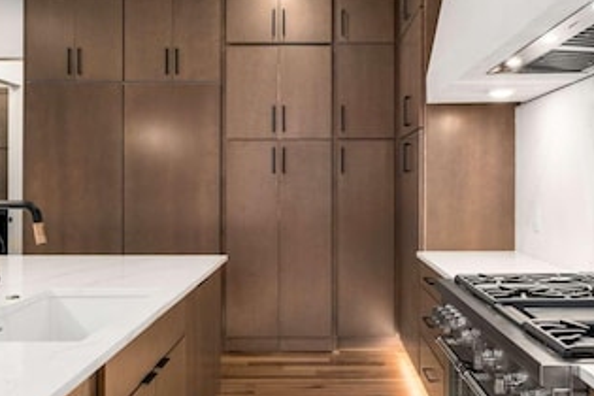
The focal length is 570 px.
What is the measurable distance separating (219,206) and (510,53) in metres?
2.69

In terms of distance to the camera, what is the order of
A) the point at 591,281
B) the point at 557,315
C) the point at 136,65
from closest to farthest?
the point at 557,315 < the point at 591,281 < the point at 136,65

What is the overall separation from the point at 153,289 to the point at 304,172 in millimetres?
2269

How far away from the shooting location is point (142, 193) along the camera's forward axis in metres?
4.17

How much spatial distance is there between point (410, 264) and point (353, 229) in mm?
725

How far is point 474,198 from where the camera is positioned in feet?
10.2

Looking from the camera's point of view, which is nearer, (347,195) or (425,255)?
(425,255)

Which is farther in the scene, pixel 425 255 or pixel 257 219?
pixel 257 219

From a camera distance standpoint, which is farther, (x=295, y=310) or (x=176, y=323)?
(x=295, y=310)

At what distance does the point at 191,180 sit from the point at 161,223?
1.25 feet

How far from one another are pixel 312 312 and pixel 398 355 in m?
0.68

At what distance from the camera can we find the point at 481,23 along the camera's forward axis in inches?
77.7

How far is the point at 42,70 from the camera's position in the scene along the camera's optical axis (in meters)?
4.14

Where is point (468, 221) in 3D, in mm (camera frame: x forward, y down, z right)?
(3112, 127, 940)

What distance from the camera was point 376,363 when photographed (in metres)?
3.89

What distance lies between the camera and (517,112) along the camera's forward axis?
121 inches

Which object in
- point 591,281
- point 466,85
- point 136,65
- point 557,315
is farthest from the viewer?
point 136,65

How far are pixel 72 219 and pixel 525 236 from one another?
307cm

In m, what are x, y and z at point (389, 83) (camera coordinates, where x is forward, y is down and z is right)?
(4.09, -0.82, 0.67)

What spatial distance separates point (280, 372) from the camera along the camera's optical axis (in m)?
3.73

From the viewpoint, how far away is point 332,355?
13.3ft

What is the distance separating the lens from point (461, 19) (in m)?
2.31

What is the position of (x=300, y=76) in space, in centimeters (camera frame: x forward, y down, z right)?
(410, -88, 3)
